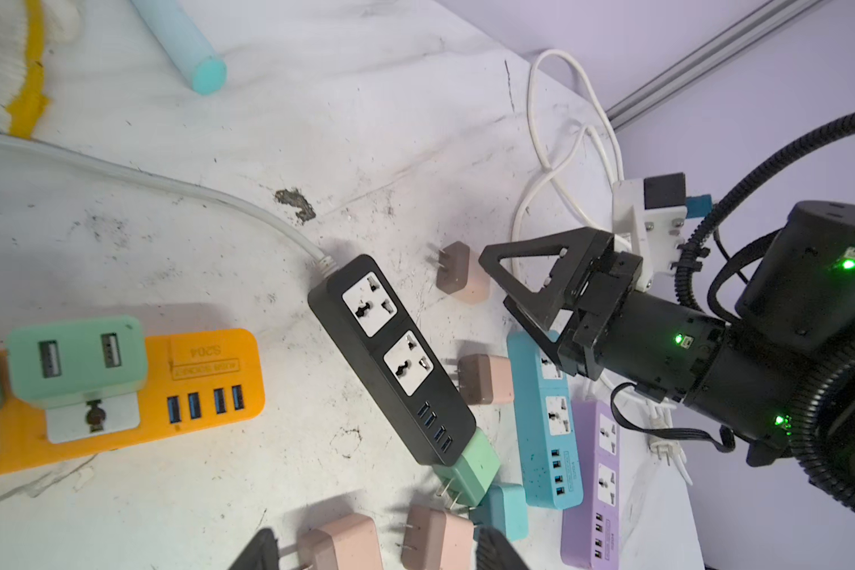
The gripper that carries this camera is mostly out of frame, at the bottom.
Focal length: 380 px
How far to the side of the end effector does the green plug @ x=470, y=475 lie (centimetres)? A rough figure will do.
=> 7 cm right
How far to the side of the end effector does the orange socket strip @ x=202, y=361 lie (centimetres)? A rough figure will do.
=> 10 cm left
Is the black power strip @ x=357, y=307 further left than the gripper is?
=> Yes
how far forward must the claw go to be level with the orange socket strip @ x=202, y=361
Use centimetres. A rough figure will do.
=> 12 cm
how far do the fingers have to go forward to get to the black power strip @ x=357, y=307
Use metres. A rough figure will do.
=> 0.19 m
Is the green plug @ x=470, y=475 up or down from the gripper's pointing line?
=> Down
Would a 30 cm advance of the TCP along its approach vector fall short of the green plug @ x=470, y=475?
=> No
